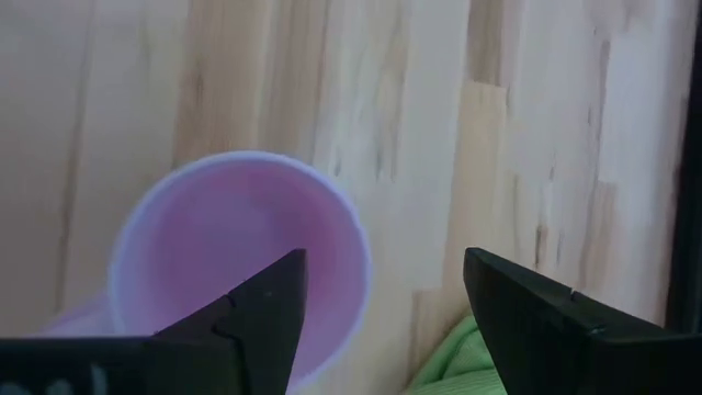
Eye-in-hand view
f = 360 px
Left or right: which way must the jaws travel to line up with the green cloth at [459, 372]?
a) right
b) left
a) right
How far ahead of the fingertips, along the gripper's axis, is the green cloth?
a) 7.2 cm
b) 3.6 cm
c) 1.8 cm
a) 7.2 cm
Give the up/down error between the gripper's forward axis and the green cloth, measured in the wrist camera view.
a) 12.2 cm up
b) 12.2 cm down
b) 12.2 cm down
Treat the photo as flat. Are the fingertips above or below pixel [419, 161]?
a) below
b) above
a) below
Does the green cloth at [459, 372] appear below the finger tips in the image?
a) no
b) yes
b) yes
